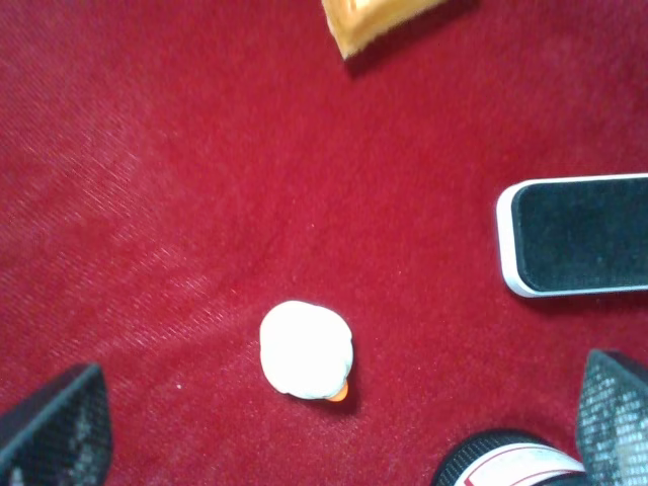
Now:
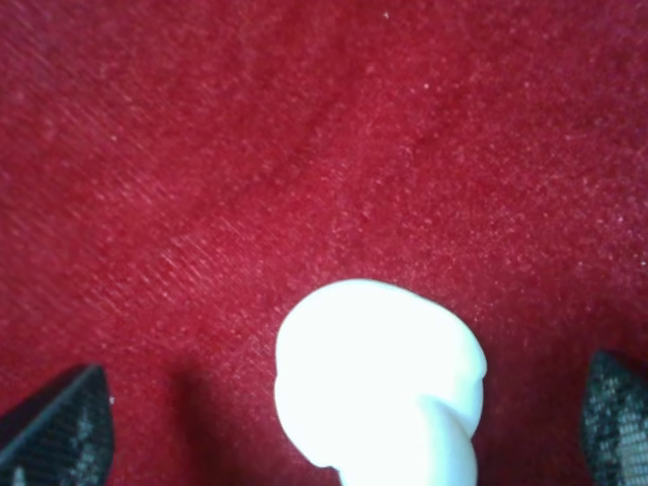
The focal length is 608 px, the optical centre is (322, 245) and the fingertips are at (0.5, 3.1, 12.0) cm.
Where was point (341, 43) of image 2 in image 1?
[278, 213]
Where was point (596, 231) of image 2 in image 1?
[391, 279]
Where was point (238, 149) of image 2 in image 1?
[237, 258]
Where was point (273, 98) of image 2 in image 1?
[252, 236]
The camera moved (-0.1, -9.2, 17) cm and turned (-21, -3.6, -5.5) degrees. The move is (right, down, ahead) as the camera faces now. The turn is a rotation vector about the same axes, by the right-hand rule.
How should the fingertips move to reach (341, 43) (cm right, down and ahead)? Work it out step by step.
Match in image 1: (278, 213)
Lens distortion: small
With the camera's turn undone = (278, 213) rotated by (21, 3.6, 5.5) degrees = (329, -28)
Disparity in y = -28 - 43 = -71 px
Pixels from centre = -28 - 245 = -273 px
Depth = (focal length * move down - pixels from centre * move ahead) / disparity = (608 * (-9.2) - (-273) * 17) / (-71) = (-5593.6 - (-4641)) / (-71) = -952.6 / (-71) = 13.4 cm
Right of the camera = (x - centre x) * depth / focal length = (341 - 322) * 13.4 / 608 = 0.4 cm
Down from the camera = (y - centre y) * depth / focal length = (43 - 245) * 13.4 / 608 = -4.5 cm
From the fingertips = (right, down, depth) - fingertips = (0.4, -4.5, 13.4) - (0.5, 3.1, 12.0) = (-0.1, -7.6, 1.4) cm
Between the fingers? no
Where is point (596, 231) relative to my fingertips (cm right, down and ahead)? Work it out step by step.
Match in image 1: (391, 279)
Lens distortion: small
With the camera's turn undone = (391, 279) rotated by (21, 3.6, 5.5) degrees = (442, 58)
Disparity in y = 58 - 231 = -173 px
Pixels from centre = 58 - 245 = -187 px
Depth = (focal length * move down - pixels from centre * move ahead) / disparity = (608 * (-9.2) - (-187) * 17) / (-173) = (-5593.6 - (-3179)) / (-173) = -2414.6 / (-173) = 14.0 cm
Right of the camera = (x - centre x) * depth / focal length = (596 - 322) * 14.0 / 608 = 6.3 cm
Down from the camera = (y - centre y) * depth / focal length = (231 - 245) * 14.0 / 608 = -0.3 cm
From the fingertips = (right, down, depth) - fingertips = (6.3, -0.3, 14.0) - (0.5, 3.1, 12.0) = (5.8, -3.4, 2.0) cm
Between the fingers? no
